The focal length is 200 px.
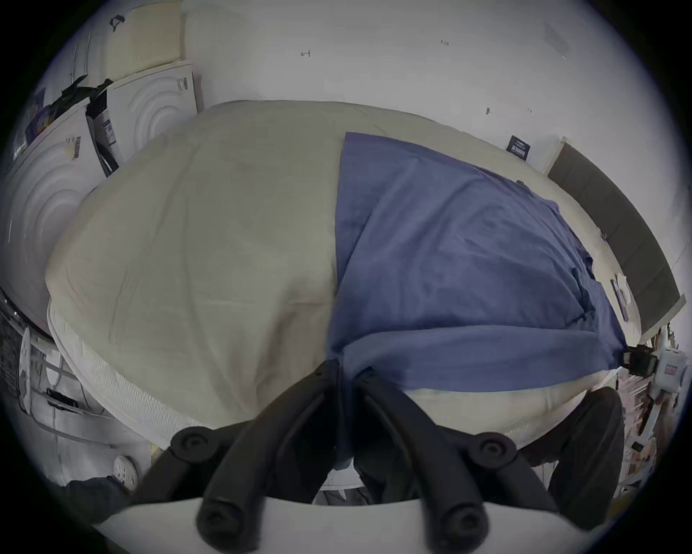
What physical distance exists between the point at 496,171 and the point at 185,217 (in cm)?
70.5

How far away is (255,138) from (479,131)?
1165 mm

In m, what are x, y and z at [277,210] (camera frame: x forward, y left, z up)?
(0.204, 0.074, 0.072)

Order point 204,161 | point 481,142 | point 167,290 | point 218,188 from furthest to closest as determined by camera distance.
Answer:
point 481,142
point 204,161
point 218,188
point 167,290

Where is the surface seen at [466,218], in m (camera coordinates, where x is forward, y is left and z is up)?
(0.227, -0.154, 0.077)

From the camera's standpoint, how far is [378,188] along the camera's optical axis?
232 millimetres

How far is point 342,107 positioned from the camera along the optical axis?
632 mm

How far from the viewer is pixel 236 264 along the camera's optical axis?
0.547ft

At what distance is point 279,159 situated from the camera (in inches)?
10.76

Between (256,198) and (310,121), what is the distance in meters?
0.370

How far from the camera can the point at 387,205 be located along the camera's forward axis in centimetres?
21.3

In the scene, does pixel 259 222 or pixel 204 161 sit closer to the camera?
pixel 259 222

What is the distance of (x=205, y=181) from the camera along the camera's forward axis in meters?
0.232

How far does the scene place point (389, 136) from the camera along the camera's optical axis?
15.80 inches

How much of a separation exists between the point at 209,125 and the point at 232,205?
0.523m

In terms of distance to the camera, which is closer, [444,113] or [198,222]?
[198,222]

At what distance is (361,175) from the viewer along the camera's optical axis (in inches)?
9.73

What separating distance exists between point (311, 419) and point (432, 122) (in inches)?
45.21

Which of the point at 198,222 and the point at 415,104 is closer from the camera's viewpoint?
the point at 198,222

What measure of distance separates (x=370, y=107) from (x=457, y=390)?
105.2 centimetres

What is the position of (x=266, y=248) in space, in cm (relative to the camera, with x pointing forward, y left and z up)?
(17.6, 7.3, 2.7)

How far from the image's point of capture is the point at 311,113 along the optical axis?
493mm

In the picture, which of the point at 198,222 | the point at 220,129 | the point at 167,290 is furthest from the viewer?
the point at 220,129
